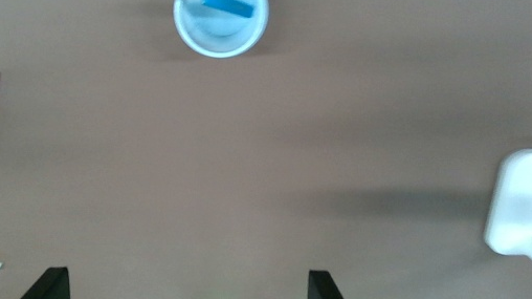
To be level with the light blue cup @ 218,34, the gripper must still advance 14in.
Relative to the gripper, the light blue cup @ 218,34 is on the right.
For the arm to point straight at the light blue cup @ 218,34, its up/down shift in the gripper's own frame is 6in up.
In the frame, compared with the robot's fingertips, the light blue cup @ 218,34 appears higher.
